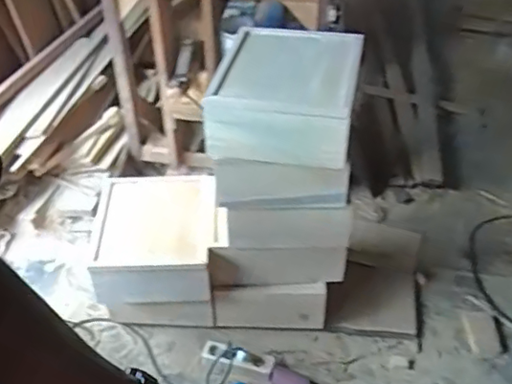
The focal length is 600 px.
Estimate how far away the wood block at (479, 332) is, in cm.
168.5
